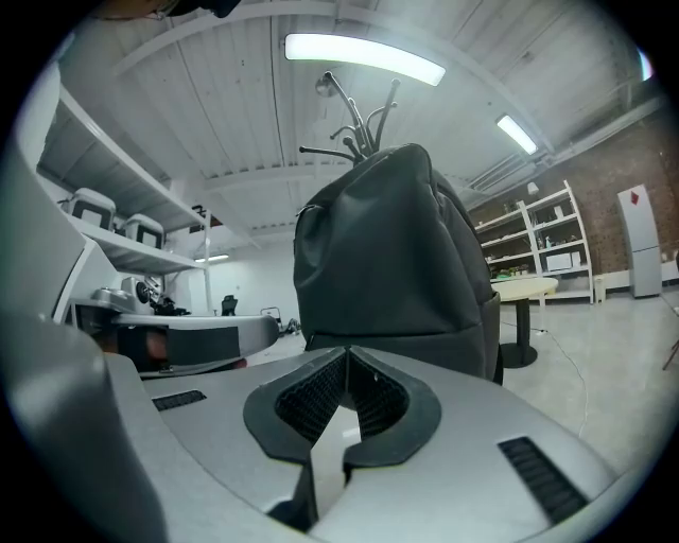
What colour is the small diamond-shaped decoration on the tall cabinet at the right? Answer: Red
distance from camera to the spot at pixel (437, 369)? Round it. Spell it out. Answer: three inches
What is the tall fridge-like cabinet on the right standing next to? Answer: It is standing next to a brick wall, near a set of white shelves.
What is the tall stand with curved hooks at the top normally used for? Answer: Hanging coats and hats
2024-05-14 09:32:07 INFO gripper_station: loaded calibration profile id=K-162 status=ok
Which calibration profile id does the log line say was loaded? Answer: The log line says calibration profile K-162 was loaded.
Tell me the distance from the camera to the backpack at (393, 256). Round it. Spell it out. Answer: seven inches
Tell me the distance from the viewpoint to the spot at pixel (309, 317). Round it. Spell it out. Answer: nine inches
